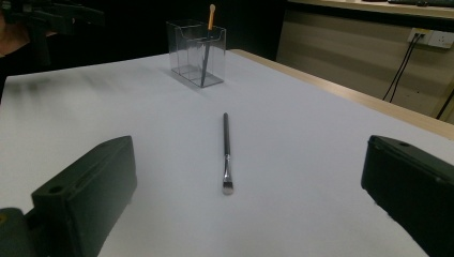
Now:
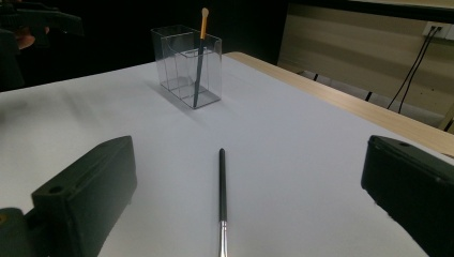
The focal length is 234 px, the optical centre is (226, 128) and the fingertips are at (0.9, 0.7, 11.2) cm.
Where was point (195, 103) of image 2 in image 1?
[202, 83]
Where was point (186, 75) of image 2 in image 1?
[195, 64]
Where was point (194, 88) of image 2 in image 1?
[201, 72]
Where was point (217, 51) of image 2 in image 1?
[222, 40]
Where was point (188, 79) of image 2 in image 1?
[197, 67]
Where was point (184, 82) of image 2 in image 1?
[193, 69]
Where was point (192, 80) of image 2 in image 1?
[200, 67]
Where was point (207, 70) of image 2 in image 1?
[212, 59]
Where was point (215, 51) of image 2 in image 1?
[220, 40]
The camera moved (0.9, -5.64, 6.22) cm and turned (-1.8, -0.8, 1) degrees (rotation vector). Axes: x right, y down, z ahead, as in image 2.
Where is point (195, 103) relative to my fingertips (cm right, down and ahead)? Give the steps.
Match in image 1: (202, 83)
Lens distortion: small
With the camera's turn undone = (202, 83) rotated by (1.8, 0.8, -1) degrees = (204, 76)
Shift in y = 76 - 103 = -27 px
Pixels from centre = 76 - 128 = -52 px
Depth = (focal length · move down - pixels from centre · move ahead) / shift = (234 · (-5.64) - (-52) · 6.22) / (-27) = (-1319.76 - (-323.44)) / (-27) = -996.32 / (-27) = 36.9 cm
Right of the camera = (x - centre x) · depth / focal length = (195 - 226) · 36.9 / 234 = -4.9 cm
Down from the camera = (y - centre y) · depth / focal length = (103 - 128) · 36.9 / 234 = -3.9 cm
From the fingertips = (right, down, depth) - fingertips = (-4.9, -3.9, 36.9) - (0.9, 0.7, 11.2) = (-5.8, -4.6, 25.7) cm
Between the fingers? no
